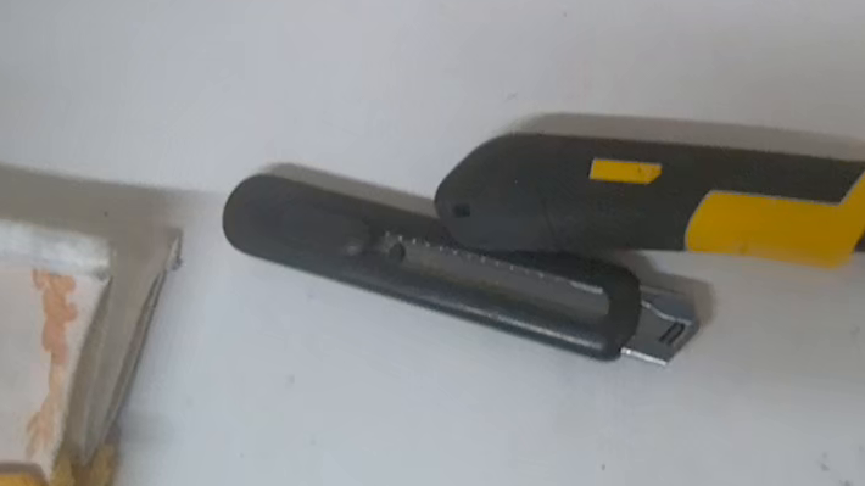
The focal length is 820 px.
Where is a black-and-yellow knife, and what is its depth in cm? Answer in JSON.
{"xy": [537, 193], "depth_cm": 24.1}
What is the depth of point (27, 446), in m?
0.268
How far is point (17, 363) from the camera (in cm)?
27.6
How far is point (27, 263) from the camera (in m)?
0.275
